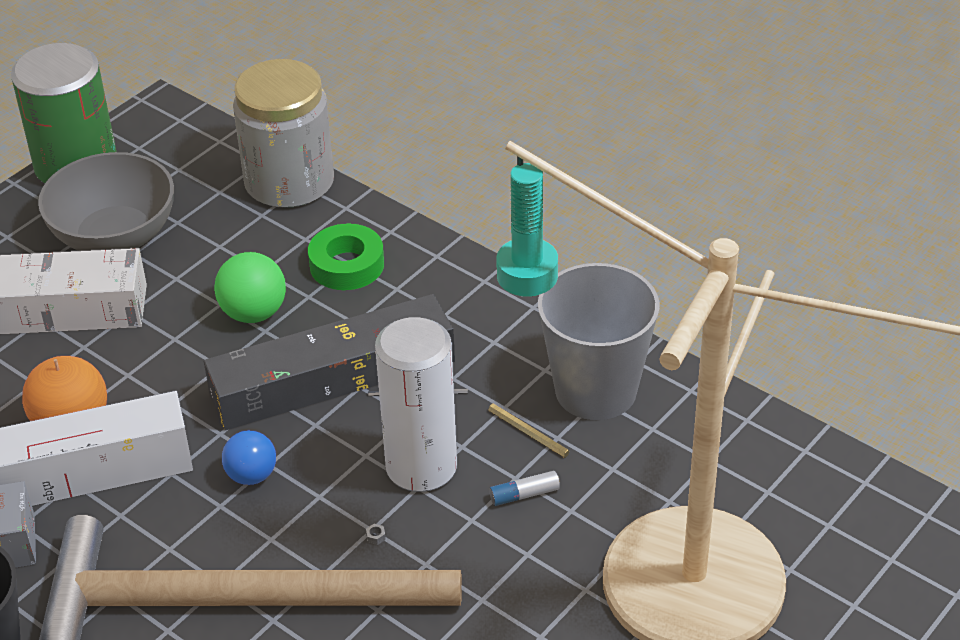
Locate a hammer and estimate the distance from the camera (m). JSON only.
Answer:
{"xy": [221, 585], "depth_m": 1.258}

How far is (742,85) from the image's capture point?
3.162 metres

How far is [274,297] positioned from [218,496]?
18.4 centimetres

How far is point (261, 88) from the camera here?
153.1 cm

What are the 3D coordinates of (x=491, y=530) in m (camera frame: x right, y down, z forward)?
(0.008, 0.152, 1.319)

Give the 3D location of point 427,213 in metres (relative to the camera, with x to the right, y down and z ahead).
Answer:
(-0.084, -0.171, 2.934)

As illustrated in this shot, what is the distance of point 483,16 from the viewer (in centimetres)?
333.2

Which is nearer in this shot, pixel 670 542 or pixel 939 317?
pixel 670 542

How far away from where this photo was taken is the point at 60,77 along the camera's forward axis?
1.547 meters

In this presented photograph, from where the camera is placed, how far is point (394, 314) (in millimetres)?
1431

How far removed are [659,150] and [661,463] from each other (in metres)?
1.727

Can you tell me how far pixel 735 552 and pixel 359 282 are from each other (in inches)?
16.00

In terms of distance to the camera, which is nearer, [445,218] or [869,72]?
[445,218]

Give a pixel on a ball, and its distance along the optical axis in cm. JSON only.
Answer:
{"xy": [248, 457], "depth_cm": 132.9}

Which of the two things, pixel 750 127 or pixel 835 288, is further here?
pixel 750 127

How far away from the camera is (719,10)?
3.328m

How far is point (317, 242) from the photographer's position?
4.999 feet

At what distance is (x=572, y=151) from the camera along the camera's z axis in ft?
9.975

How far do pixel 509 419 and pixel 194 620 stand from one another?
0.285 metres
